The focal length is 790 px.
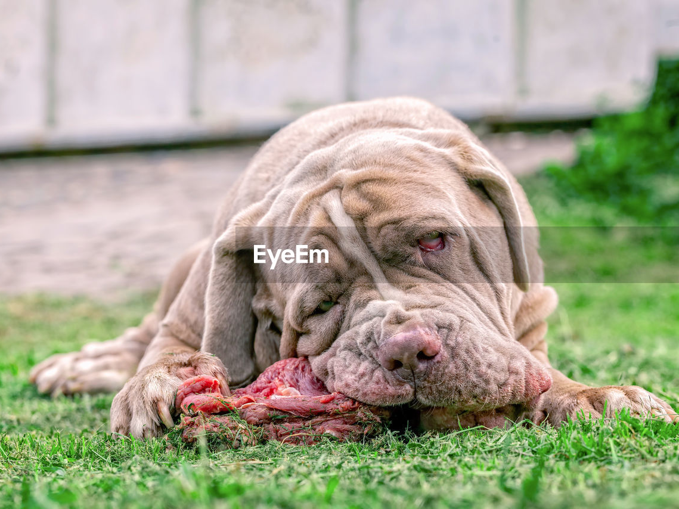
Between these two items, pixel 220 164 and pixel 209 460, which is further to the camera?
pixel 220 164

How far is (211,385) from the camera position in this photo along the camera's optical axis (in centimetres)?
299

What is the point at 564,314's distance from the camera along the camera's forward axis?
6.69m

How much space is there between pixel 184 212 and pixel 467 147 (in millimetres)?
8389

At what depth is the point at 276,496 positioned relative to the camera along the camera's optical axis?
71.7 inches

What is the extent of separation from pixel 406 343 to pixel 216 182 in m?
10.3

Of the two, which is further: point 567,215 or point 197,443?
point 567,215

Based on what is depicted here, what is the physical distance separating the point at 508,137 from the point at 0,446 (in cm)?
1169

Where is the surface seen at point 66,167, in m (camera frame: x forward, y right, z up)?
(13.42, -4.63, 1.48)

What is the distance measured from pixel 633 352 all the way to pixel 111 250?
7.35m

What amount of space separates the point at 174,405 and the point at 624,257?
7.86 metres

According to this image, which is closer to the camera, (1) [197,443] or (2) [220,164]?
(1) [197,443]

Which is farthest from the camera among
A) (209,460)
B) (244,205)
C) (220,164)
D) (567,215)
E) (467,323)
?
(220,164)

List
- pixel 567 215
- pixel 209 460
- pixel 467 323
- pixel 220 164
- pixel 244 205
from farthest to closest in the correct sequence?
pixel 220 164, pixel 567 215, pixel 244 205, pixel 467 323, pixel 209 460

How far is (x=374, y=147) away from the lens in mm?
3496

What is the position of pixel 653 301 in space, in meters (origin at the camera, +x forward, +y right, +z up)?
(7.80, 3.13, -0.47)

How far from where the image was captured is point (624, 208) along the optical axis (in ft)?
37.2

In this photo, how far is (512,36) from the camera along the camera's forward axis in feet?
41.7

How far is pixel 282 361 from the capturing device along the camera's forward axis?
3.25 meters

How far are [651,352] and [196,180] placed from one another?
29.7ft

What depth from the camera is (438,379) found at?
265 cm

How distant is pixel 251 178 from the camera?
4.24 m

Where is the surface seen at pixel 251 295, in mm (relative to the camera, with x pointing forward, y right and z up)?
(3652, -406, -192)
